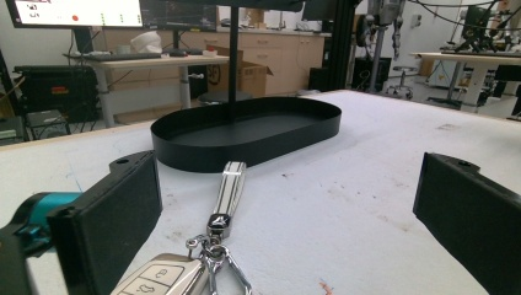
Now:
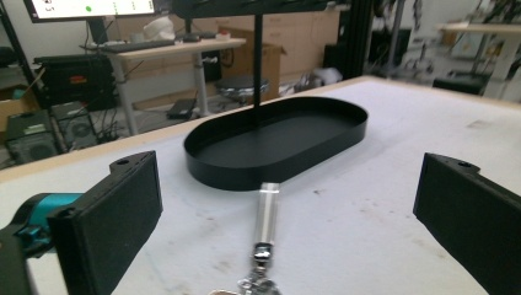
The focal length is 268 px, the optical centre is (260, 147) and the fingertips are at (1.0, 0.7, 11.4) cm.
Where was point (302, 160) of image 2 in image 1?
[274, 147]
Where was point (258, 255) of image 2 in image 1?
[213, 223]
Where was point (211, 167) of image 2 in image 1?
[177, 147]
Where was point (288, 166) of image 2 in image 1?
[258, 152]
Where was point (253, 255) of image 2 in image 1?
[208, 224]
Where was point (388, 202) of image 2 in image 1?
[356, 184]
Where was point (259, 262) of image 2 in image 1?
[213, 230]
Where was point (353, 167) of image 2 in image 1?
[324, 156]
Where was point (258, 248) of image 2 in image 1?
[214, 218]
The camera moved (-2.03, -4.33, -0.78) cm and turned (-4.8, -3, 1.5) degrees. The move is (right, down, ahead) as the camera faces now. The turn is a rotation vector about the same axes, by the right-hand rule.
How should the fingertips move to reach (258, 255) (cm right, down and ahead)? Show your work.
Match in image 1: (213, 223)
Lens distortion: small
Without the rotation = (213, 223) rotated by (4.8, 3, -1.5) degrees = (230, 200)
Disparity in y = 200 - 255 = -55 px
Pixels from centre = 200 - 147 = 53 px
Depth = (focal length * move down - pixels from centre * move ahead) / disparity = (268 * (-4.33) - 53 * (-0.78)) / (-55) = (-1160.44 - (-41.34)) / (-55) = -1119.1 / (-55) = 20.3 cm
Right of the camera = (x - centre x) * depth / focal length = (258 - 260) * 20.3 / 268 = -0.2 cm
Down from the camera = (y - centre y) * depth / focal length = (255 - 147) * 20.3 / 268 = 8.2 cm
From the fingertips = (right, down, depth) - fingertips = (-0.2, 8.2, 20.3) - (1.0, 0.7, 11.4) = (-1.2, 7.5, 8.9) cm
Between the fingers? no
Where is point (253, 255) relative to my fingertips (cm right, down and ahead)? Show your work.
Match in image 1: (208, 224)
Lens distortion: small
Without the rotation = (208, 224) rotated by (4.8, 3, -1.5) degrees = (225, 201)
Disparity in y = 201 - 255 = -54 px
Pixels from centre = 201 - 147 = 54 px
Depth = (focal length * move down - pixels from centre * move ahead) / disparity = (268 * (-4.33) - 54 * (-0.78)) / (-54) = (-1160.44 - (-42.12)) / (-54) = -1118.32 / (-54) = 20.7 cm
Right of the camera = (x - centre x) * depth / focal length = (253 - 260) * 20.7 / 268 = -0.5 cm
Down from the camera = (y - centre y) * depth / focal length = (255 - 147) * 20.7 / 268 = 8.3 cm
From the fingertips = (right, down, depth) - fingertips = (-0.5, 8.3, 20.7) - (1.0, 0.7, 11.4) = (-1.5, 7.6, 9.3) cm
Between the fingers? no
